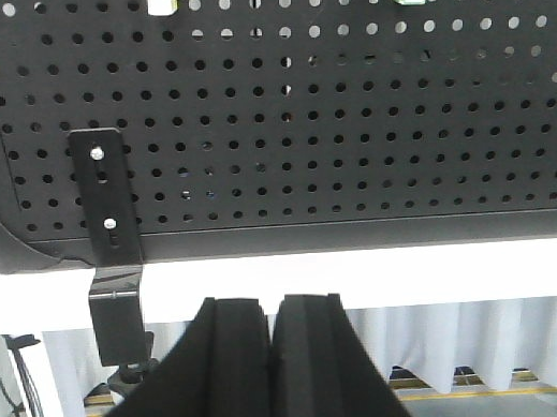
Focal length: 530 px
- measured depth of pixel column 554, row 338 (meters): 1.311
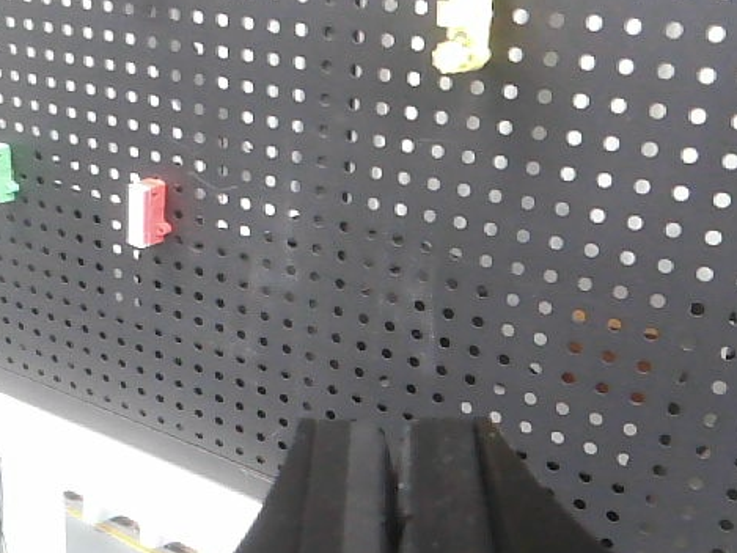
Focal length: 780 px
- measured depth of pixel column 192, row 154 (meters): 0.433
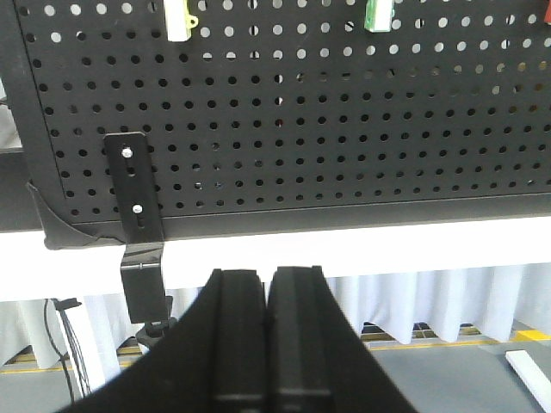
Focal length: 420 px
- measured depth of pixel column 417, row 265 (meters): 0.344
